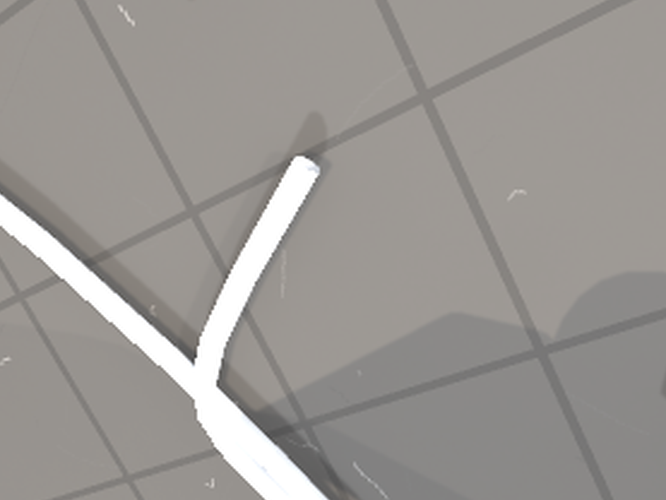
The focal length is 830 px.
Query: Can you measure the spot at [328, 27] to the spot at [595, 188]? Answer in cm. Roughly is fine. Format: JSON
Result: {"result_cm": 4}
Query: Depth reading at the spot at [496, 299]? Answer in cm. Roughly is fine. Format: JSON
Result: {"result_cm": 12}
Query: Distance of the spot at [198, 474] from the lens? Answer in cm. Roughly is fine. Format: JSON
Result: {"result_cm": 14}
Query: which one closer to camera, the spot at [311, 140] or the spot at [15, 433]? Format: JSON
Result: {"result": "spot at [311, 140]"}
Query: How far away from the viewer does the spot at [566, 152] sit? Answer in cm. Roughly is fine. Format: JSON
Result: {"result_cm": 11}
